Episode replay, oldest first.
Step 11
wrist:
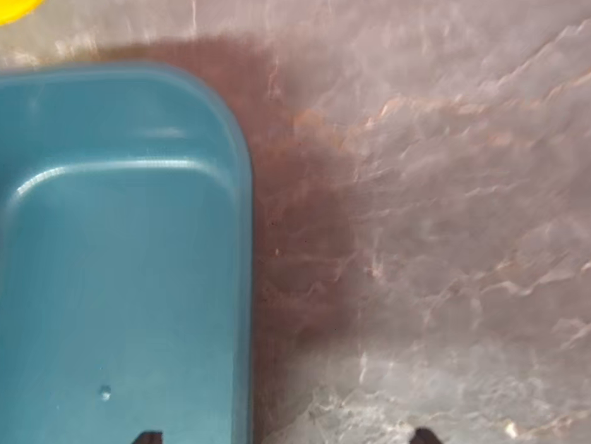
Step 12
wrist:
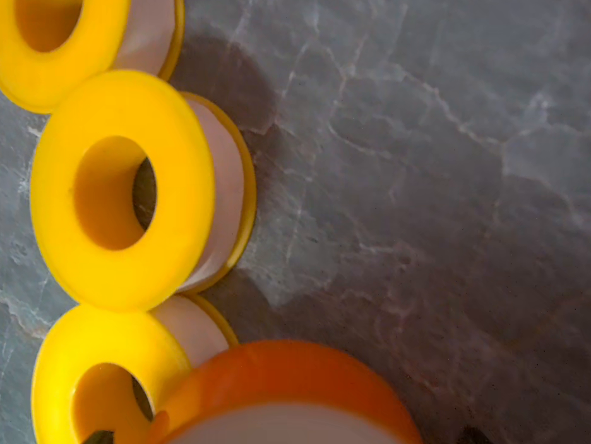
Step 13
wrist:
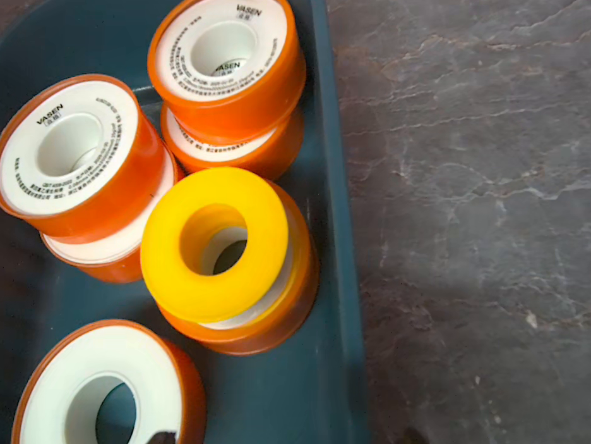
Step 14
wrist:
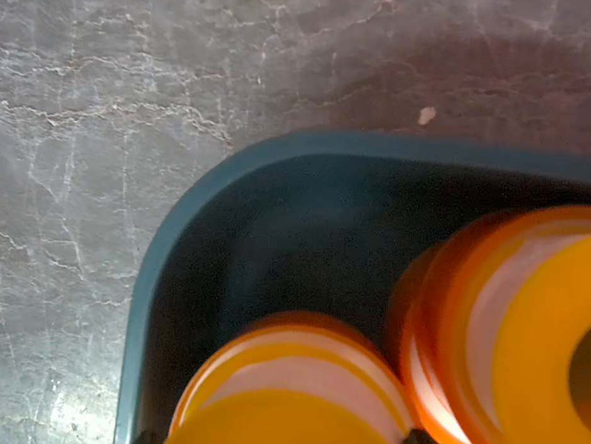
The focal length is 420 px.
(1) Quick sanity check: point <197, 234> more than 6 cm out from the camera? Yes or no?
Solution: Yes.
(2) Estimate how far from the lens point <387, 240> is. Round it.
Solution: Approx. 16 cm.
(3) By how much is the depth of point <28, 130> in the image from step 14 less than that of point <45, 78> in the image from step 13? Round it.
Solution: 5 cm.
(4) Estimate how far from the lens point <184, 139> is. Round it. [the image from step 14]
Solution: Approx. 17 cm.
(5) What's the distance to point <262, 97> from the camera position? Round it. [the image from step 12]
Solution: Approx. 12 cm.
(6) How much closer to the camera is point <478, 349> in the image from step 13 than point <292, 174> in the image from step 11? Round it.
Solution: 4 cm.
